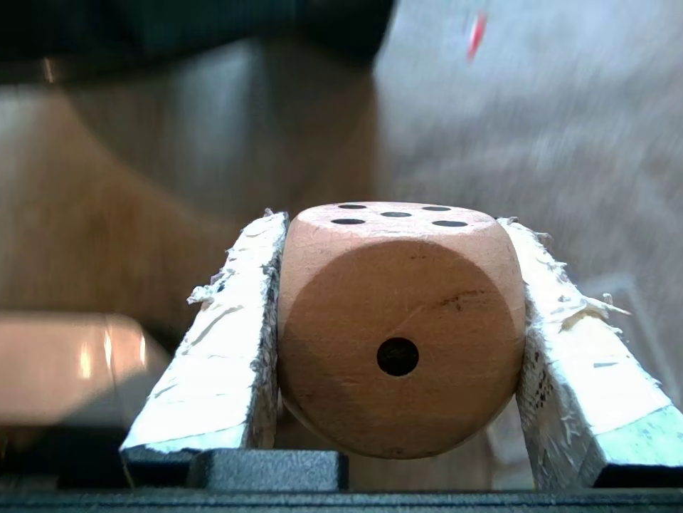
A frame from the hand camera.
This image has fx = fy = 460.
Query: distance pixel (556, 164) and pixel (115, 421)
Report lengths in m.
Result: ~0.702 metres
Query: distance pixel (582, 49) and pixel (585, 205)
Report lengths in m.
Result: ~0.288 metres
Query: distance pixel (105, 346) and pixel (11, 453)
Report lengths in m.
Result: ~0.124 metres
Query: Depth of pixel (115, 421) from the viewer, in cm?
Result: 41.3 centimetres, roughly.
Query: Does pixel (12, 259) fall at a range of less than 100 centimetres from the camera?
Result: Yep
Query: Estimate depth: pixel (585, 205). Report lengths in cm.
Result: Somewhere near 71.5 centimetres.
